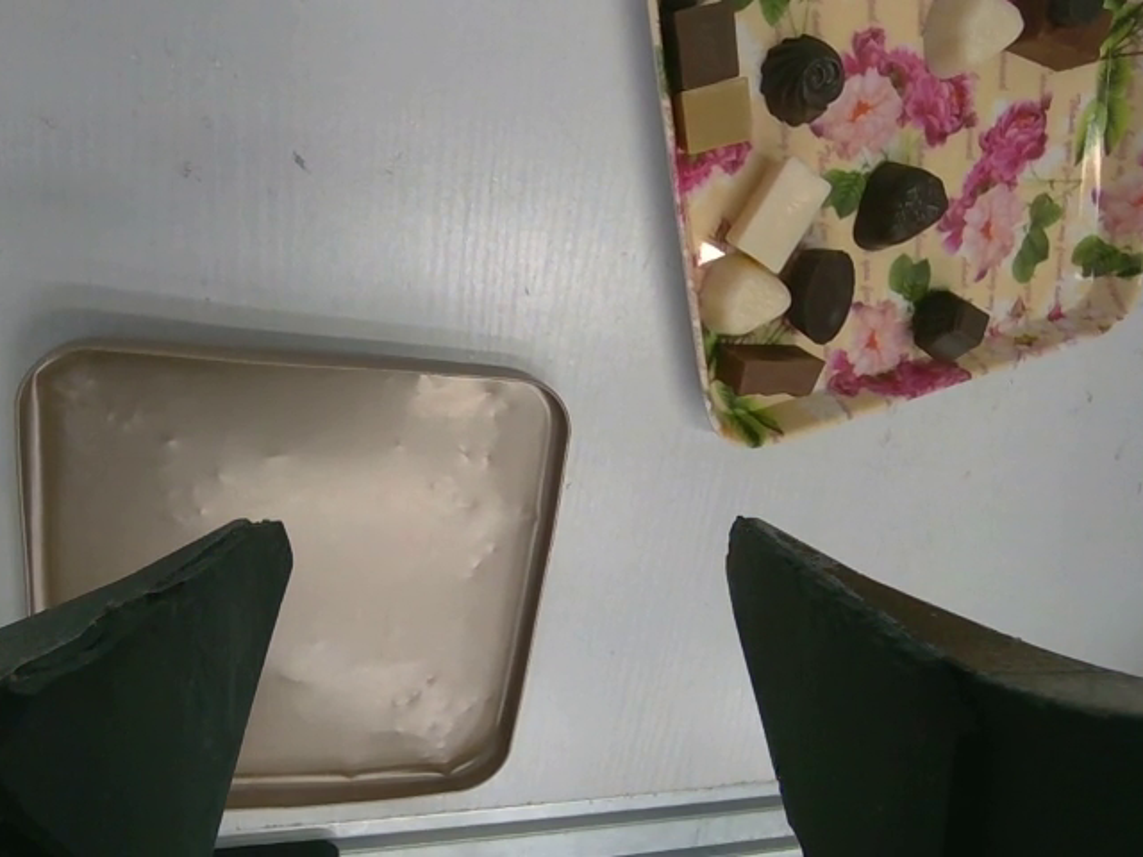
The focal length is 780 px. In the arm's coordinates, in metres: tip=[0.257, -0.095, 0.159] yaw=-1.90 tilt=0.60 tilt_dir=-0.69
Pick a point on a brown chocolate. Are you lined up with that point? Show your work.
Brown chocolate: at (763, 370)
Going straight down, the gripper lands at: (415, 368)
Gap right in the image ≈ 0.129 m
Gap up in the image ≈ -0.004 m
Image right, in the arm's axes = (cos(yaw), sin(yaw)) = (cos(-1.90), sin(-1.90)) = (-0.323, -0.946)
Image up, in the arm's axes = (-sin(yaw), cos(yaw)) = (0.946, -0.323)
Move = gap right * image right + gap up * image up = 0.129 * (-0.323, -0.946) + (-0.004) * (0.946, -0.323) = (-0.045, -0.121) m
Goal = tip + move = (0.257, -0.095) + (-0.045, -0.121) = (0.212, -0.216) m
Length of the move = sqrt((-0.045)^2 + (-0.121)^2) = 0.129 m
Lined up (within 0.02 m)? 0.129 >= 0.02, so no
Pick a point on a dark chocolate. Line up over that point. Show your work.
Dark chocolate: at (906, 200)
Going straight down, the gripper lands at: (415, 368)
Gap right in the image ≈ 0.185 m
Gap up in the image ≈ 0.057 m
Image right, in the arm's axes = (cos(yaw), sin(yaw)) = (cos(-1.90), sin(-1.90)) = (-0.323, -0.946)
Image up, in the arm's axes = (-sin(yaw), cos(yaw)) = (0.946, -0.323)
Move = gap right * image right + gap up * image up = 0.185 * (-0.323, -0.946) + 0.057 * (0.946, -0.323) = (-0.006, -0.193) m
Goal = tip + move = (0.257, -0.095) + (-0.006, -0.193) = (0.251, -0.288) m
Length of the move = sqrt((-0.006)^2 + (-0.193)^2) = 0.193 m
Lined up already (within 0.02 m)? 0.193 >= 0.02, so no
